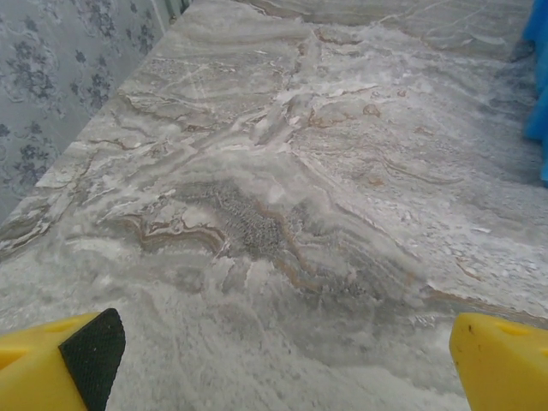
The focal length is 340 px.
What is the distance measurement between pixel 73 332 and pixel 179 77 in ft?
0.957

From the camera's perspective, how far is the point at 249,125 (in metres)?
0.268

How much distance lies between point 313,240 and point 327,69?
18.1 centimetres

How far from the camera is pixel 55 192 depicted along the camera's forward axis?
242 mm

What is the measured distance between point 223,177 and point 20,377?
0.183 meters

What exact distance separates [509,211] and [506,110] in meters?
0.099

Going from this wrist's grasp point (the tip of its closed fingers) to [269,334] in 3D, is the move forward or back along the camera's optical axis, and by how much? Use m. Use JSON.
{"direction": "forward", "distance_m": 0.075}

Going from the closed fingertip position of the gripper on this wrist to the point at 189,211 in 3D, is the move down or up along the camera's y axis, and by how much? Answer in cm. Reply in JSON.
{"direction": "up", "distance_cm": 3.1}

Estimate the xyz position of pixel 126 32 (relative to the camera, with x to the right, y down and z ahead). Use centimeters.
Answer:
(-18.5, -21.2, 40.4)

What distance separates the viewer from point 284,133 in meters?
0.258

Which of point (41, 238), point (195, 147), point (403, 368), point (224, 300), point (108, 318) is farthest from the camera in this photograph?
point (195, 147)

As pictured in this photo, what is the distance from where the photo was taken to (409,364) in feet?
0.504

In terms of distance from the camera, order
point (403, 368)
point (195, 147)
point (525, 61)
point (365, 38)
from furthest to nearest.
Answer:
point (365, 38) → point (525, 61) → point (195, 147) → point (403, 368)

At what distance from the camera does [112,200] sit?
23.2 centimetres

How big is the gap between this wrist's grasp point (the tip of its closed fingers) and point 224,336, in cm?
8.7

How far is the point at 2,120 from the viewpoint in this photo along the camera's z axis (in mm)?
278

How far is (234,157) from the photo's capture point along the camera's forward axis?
246 millimetres

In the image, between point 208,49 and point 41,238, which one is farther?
point 208,49

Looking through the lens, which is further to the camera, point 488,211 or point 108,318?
point 488,211

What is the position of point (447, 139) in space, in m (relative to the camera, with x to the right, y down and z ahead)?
(0.121, -0.048, 0.239)

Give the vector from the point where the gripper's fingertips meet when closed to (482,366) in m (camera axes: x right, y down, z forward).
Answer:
(0.047, 0.003, -0.014)

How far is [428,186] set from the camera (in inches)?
8.45

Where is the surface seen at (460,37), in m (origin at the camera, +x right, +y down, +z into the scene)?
(0.175, -0.162, 0.319)

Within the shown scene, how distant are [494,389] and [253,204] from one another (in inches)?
6.44

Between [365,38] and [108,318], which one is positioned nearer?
[108,318]

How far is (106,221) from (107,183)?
35mm

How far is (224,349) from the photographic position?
16.5 centimetres
